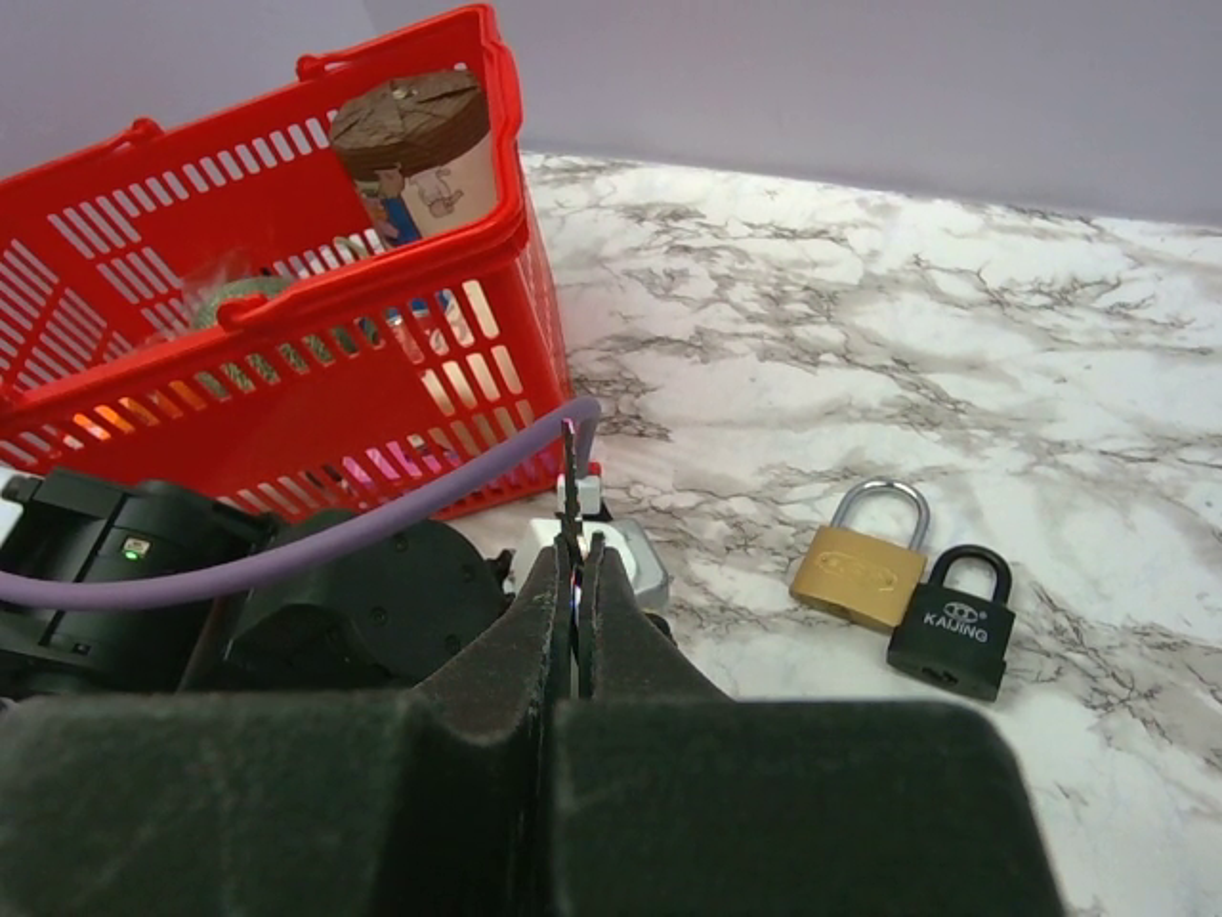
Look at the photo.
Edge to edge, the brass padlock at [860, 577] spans sixty-three millimetres.
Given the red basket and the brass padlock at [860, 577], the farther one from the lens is the red basket.
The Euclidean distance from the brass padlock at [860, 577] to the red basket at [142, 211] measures six hundred twenty-eight millimetres.
